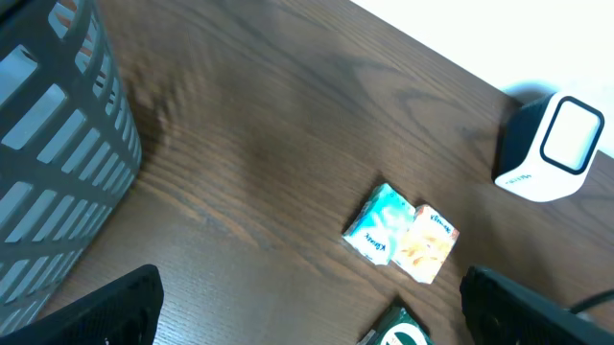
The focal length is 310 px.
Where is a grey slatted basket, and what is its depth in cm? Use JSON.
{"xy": [69, 142], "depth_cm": 18.5}
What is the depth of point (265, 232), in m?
0.331
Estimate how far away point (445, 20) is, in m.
0.407
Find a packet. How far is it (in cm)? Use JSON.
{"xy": [385, 219], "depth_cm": 33.3}
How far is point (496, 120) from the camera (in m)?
0.453
